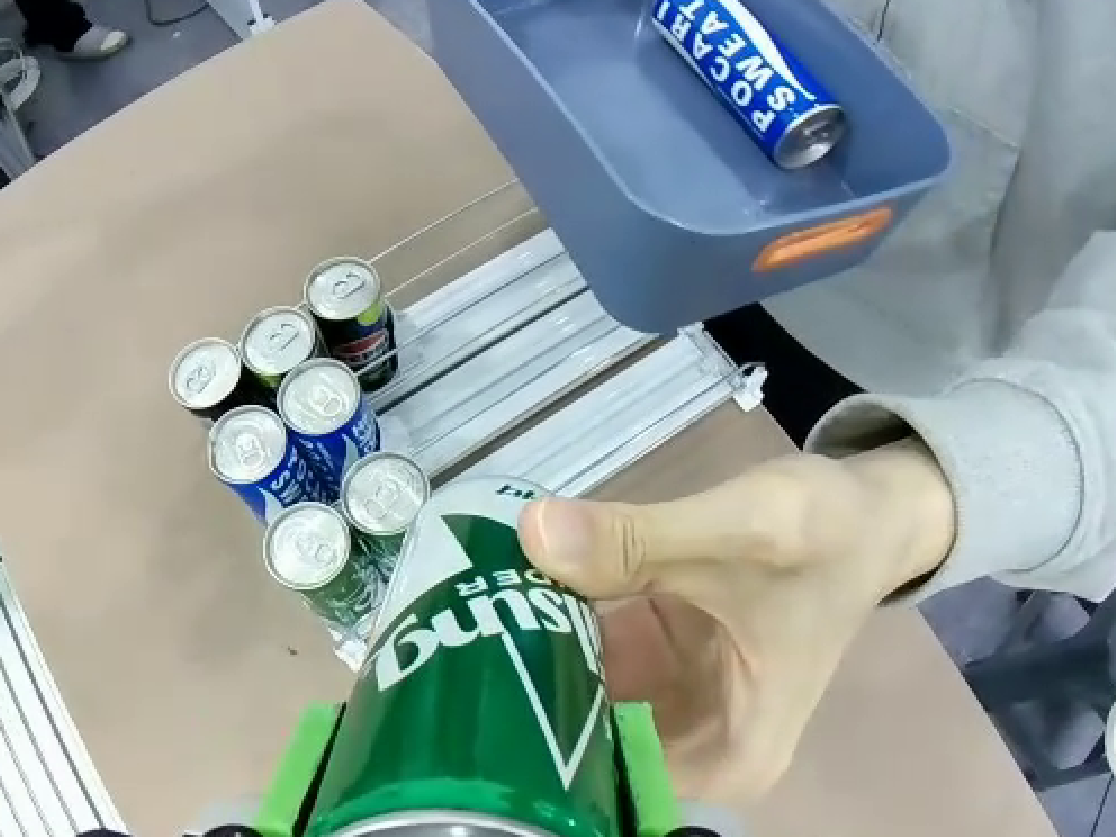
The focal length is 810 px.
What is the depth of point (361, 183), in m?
0.701
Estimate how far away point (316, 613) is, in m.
0.554
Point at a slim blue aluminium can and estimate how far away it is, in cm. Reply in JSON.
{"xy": [259, 462], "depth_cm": 47.3}
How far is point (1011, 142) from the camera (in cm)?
36.5
